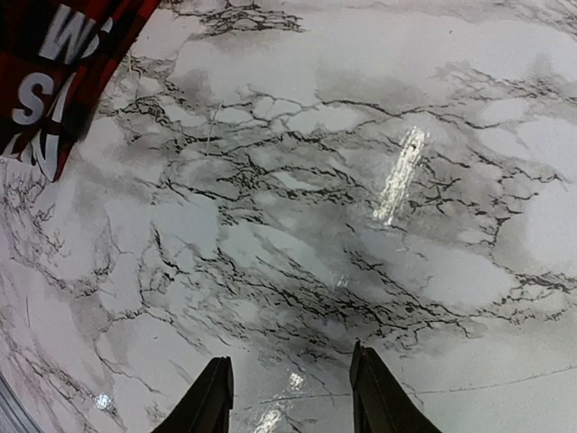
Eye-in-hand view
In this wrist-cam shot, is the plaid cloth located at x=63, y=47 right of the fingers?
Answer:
no
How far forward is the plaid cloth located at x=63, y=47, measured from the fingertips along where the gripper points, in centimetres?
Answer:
Something like 11.8 cm.
